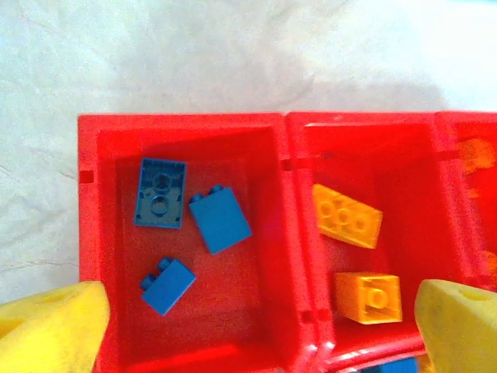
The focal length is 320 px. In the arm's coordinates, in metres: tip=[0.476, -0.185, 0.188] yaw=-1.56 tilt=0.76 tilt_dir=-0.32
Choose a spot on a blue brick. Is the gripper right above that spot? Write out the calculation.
Blue brick: pixel (161, 183)
Spot straight below the gripper: (197, 276)
Error right in the picture ~ -0.030 m
Error up in the picture ~ 0.065 m
Picture right, in the arm's axes = (cos(yaw), sin(yaw)) = (cos(-1.56), sin(-1.56)) = (0.011, -1.000)
Picture up, in the arm's axes = (-sin(yaw), cos(yaw)) = (1.000, 0.011)
Move = error right * picture right + error up * picture up = -0.030 * (0.011, -1.000) + 0.065 * (1.000, 0.011) = (0.065, 0.031) m
Target = tip + move = (0.476, -0.185) + (0.065, 0.031) = (0.541, -0.154) m
Distance to move = sqrt(0.065**2 + 0.031**2) = 0.072 m
Lined up (within 0.02 m)? 0.072 >= 0.02, so no
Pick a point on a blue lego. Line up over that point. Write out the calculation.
Blue lego: pixel (219, 218)
Spot straight below the gripper: (197, 276)
Error right in the picture ~ 0.010 m
Error up in the picture ~ 0.039 m
Picture right, in the arm's axes = (cos(yaw), sin(yaw)) = (cos(-1.56), sin(-1.56)) = (0.011, -1.000)
Picture up, in the arm's axes = (-sin(yaw), cos(yaw)) = (1.000, 0.011)
Move = error right * picture right + error up * picture up = 0.010 * (0.011, -1.000) + 0.039 * (1.000, 0.011) = (0.039, -0.010) m
Target = tip + move = (0.476, -0.185) + (0.039, -0.010) = (0.515, -0.195) m
Distance to move = sqrt(0.039**2 + (-0.010)**2) = 0.040 m
Lined up before moving (within 0.02 m)? 0.040 >= 0.02, so no
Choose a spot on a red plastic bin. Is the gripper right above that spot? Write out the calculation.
Red plastic bin: pixel (243, 319)
Spot straight below the gripper: (197, 276)
Error right in the picture ~ 0.036 m
Error up in the picture ~ -0.032 m
Picture right, in the arm's axes = (cos(yaw), sin(yaw)) = (cos(-1.56), sin(-1.56)) = (0.011, -1.000)
Picture up, in the arm's axes = (-sin(yaw), cos(yaw)) = (1.000, 0.011)
Move = error right * picture right + error up * picture up = 0.036 * (0.011, -1.000) + (-0.032) * (1.000, 0.011) = (-0.032, -0.036) m
Target = tip + move = (0.476, -0.185) + (-0.032, -0.036) = (0.444, -0.221) m
Distance to move = sqrt((-0.032)**2 + (-0.036)**2) = 0.048 m
Lined up (within 0.02 m)? 0.048 >= 0.02, so no
